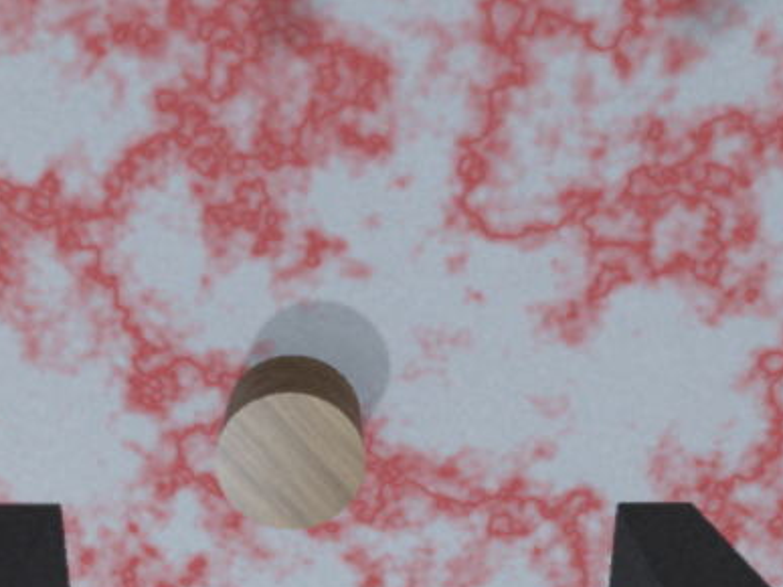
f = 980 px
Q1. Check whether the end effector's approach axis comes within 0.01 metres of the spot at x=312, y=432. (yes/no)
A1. No

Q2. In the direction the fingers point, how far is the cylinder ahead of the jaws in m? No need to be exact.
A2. 0.09

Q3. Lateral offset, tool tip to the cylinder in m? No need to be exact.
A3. left: 0.01

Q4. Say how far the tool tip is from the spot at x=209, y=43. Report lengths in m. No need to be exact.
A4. 0.14

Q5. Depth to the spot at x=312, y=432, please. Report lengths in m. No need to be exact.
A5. 0.22

